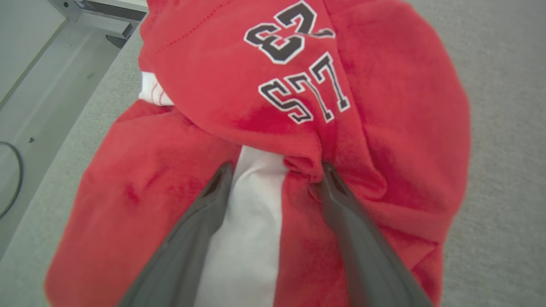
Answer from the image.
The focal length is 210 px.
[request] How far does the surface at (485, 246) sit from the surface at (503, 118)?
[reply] around 79 mm
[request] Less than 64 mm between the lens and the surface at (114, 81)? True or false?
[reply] false
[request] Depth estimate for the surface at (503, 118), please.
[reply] around 117 mm
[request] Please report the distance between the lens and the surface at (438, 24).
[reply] around 144 mm
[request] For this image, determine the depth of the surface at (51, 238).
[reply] around 113 mm
